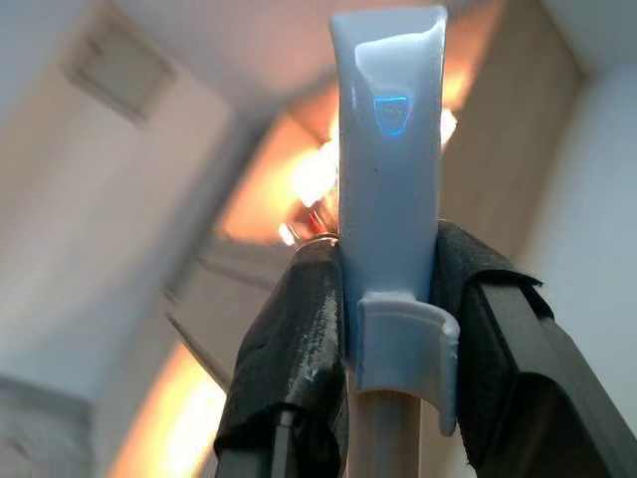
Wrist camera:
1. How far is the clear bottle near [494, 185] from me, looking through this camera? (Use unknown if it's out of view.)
unknown
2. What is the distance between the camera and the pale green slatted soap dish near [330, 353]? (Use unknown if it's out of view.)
unknown
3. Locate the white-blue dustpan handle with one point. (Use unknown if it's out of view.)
[388, 148]
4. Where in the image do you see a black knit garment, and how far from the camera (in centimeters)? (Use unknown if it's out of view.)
unknown
